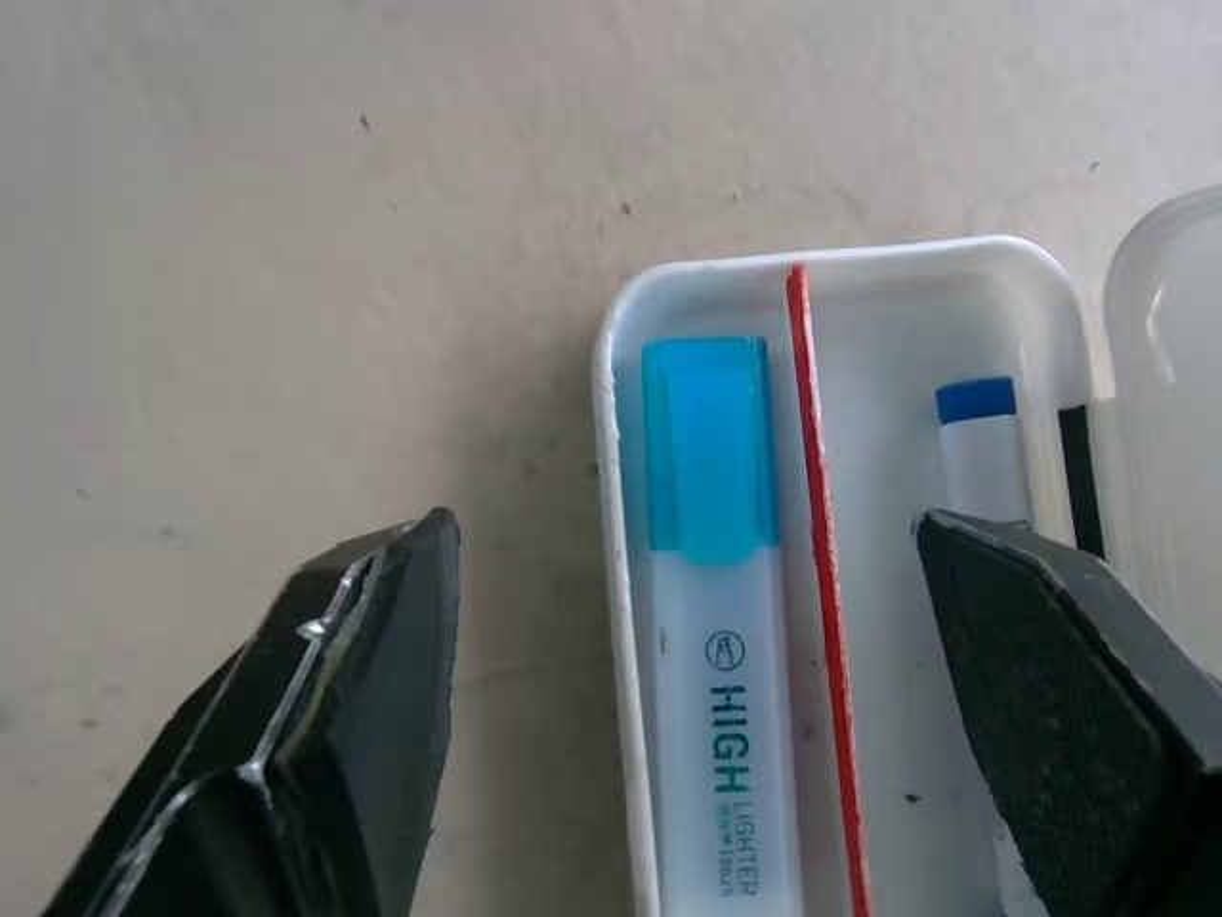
1. How long does the blue cap at <711, 482> measure from end to end (centimeters)? No need to be exact.
4 cm
2. The blue cap at <711, 482> width (centimeters)? No need to be exact.
2 cm
3. What depth does the camera see the blue-capped highlighter at?
1: 50 cm
2: 25 cm
3: 13 cm
3
